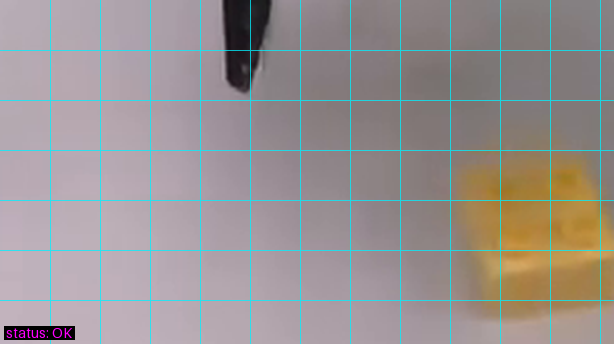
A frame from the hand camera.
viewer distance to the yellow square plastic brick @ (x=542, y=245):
237 mm
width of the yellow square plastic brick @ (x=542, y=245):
34 mm
